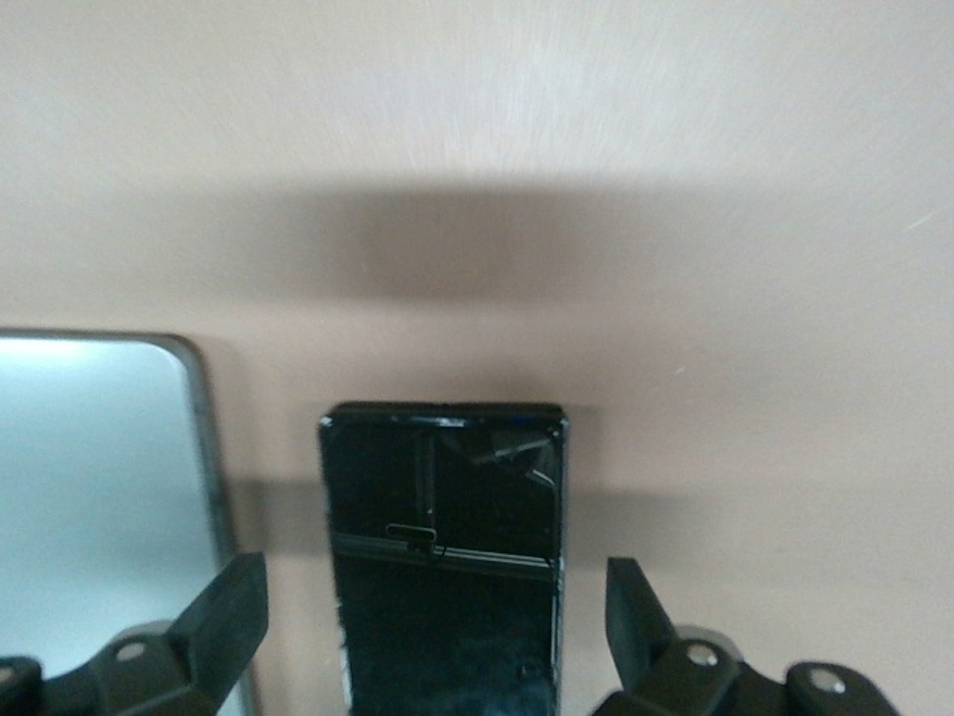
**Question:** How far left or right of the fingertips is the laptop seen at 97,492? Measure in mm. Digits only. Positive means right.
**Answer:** -106

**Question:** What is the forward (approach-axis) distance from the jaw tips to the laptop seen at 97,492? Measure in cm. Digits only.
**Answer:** 1.3

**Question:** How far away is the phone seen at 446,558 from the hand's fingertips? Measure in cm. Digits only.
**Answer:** 0.7

